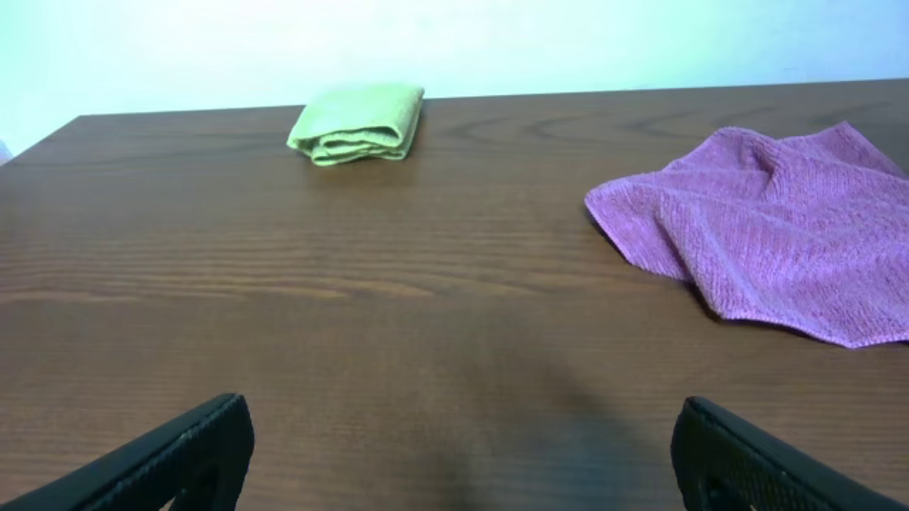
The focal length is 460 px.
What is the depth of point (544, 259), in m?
0.350
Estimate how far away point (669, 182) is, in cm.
39.7
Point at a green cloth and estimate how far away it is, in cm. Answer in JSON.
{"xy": [355, 125], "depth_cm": 45.2}
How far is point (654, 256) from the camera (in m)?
0.343
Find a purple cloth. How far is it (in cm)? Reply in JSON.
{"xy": [769, 219], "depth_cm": 34.3}
